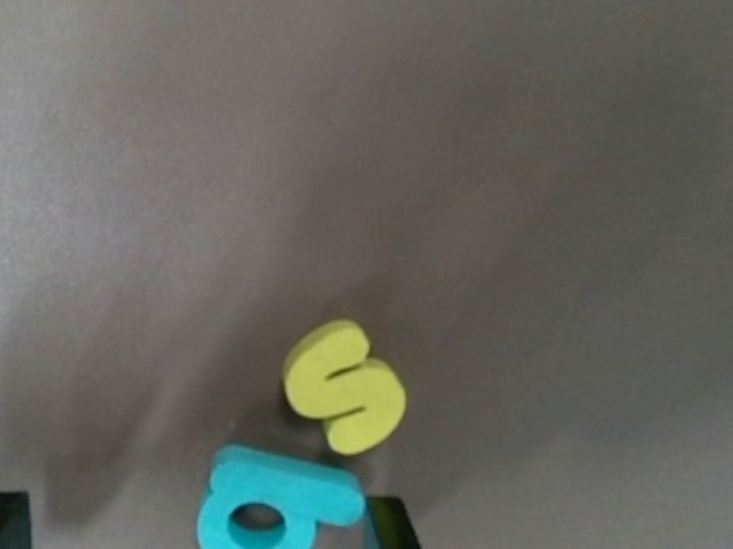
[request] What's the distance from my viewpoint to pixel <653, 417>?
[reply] Approx. 7 inches
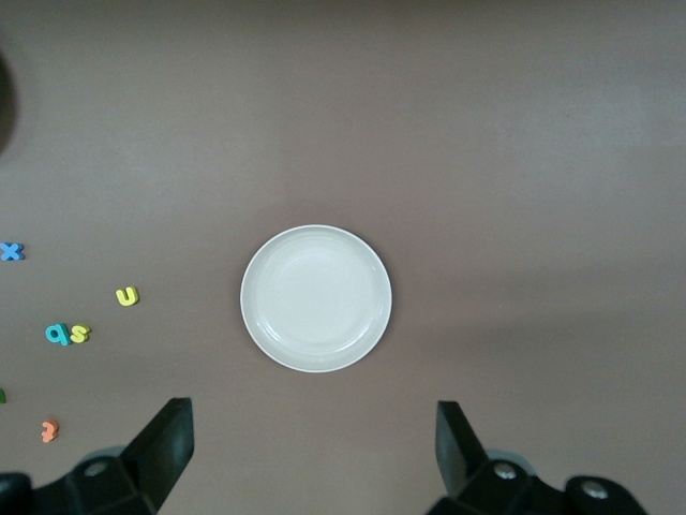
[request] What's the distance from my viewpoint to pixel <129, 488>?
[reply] Approx. 4 inches
